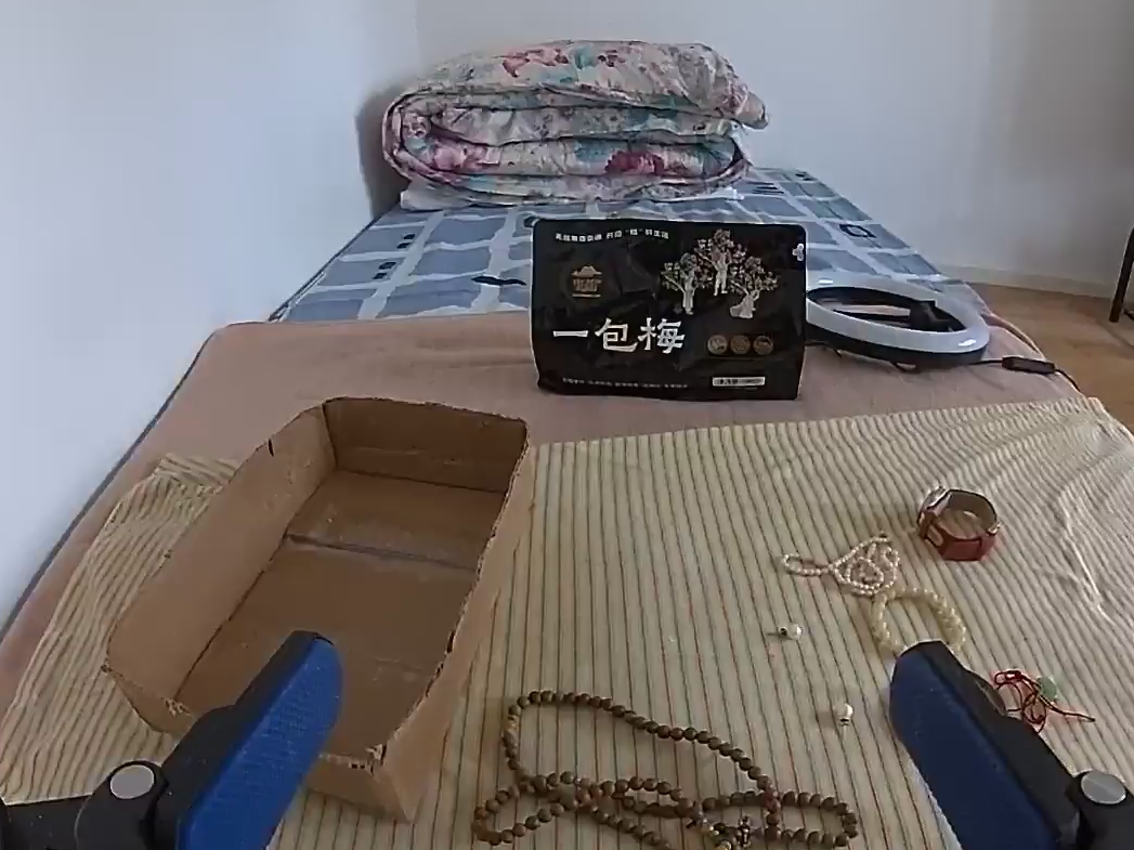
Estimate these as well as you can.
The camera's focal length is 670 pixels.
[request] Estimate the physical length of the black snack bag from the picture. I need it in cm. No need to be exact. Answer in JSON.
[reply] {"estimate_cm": 23}
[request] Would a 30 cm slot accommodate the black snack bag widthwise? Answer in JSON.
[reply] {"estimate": true}
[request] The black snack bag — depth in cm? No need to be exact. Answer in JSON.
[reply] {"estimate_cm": 56}
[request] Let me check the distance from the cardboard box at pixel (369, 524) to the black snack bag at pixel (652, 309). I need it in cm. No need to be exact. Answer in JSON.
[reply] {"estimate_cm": 29}
